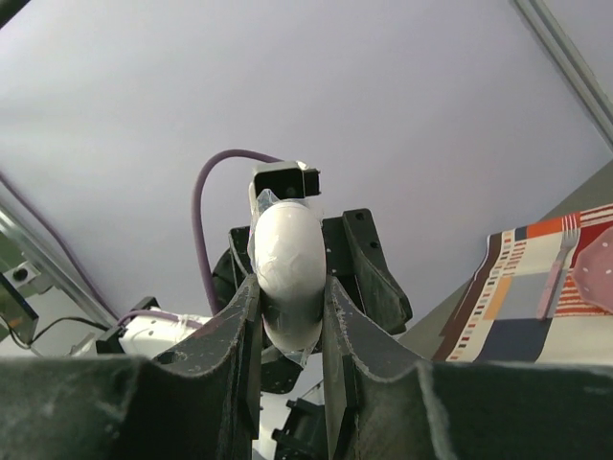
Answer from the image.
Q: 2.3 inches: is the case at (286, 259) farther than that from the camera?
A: yes
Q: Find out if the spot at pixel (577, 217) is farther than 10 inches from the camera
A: yes
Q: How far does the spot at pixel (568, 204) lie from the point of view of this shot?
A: 27.6 inches
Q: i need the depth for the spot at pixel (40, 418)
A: 1.2 inches
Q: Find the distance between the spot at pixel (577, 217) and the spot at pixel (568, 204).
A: 3.3 inches
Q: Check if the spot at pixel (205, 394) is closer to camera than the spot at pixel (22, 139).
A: yes
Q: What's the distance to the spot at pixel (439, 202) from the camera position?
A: 30.2 inches
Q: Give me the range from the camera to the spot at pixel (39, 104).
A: 27.5 inches
